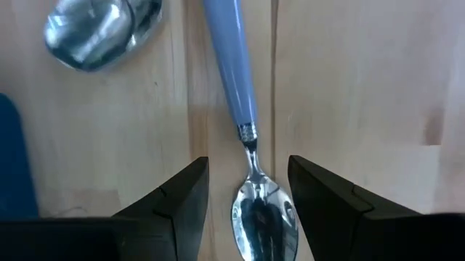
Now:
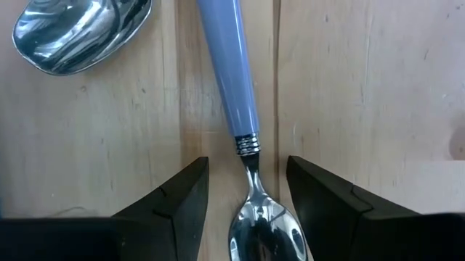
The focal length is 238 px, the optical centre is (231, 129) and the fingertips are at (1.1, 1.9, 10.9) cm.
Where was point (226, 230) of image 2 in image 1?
[229, 203]
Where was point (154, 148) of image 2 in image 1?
[166, 135]
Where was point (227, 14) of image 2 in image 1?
[229, 16]
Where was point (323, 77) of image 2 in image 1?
[315, 70]
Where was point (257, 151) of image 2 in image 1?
[256, 137]
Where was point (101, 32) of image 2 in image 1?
[121, 35]
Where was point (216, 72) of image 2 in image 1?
[220, 67]
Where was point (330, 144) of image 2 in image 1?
[320, 131]
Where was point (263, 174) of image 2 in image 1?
[261, 154]
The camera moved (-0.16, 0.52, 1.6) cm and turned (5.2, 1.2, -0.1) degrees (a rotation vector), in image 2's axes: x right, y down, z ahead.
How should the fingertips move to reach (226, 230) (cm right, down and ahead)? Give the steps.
In image 1: (229, 203)
Lens distortion: small
Without the rotation = (229, 203) rotated by (-5.2, -1.2, 0.1) degrees = (224, 227)
Shift in y = 227 - 230 = -3 px, too small to triangulate
Estimated depth: about 11.8 cm
Right of the camera = (x - centre x) * depth / focal length = (226 - 231) * 11.8 / 238 = -0.2 cm
Down from the camera = (y - centre y) * depth / focal length = (230 - 129) * 11.8 / 238 = 5.0 cm
Offset = (right, down, depth) - fingertips = (-0.2, 5.0, 11.8) - (1.1, 1.9, 10.9) = (-1.3, 3.1, 0.9) cm
Between the fingers? no
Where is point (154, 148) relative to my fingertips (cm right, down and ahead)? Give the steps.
In image 1: (166, 135)
Lens distortion: small
Without the rotation = (166, 135) rotated by (-5.2, -1.2, 0.1) degrees = (160, 157)
Shift in y = 157 - 148 = 9 px, too small to triangulate
Estimated depth: about 11.4 cm
Right of the camera = (x - centre x) * depth / focal length = (154 - 231) * 11.4 / 238 = -3.7 cm
Down from the camera = (y - centre y) * depth / focal length = (148 - 129) * 11.4 / 238 = 0.9 cm
Offset = (right, down, depth) - fingertips = (-3.7, 0.9, 11.4) - (1.1, 1.9, 10.9) = (-4.8, -1.0, 0.5) cm
Between the fingers? maybe
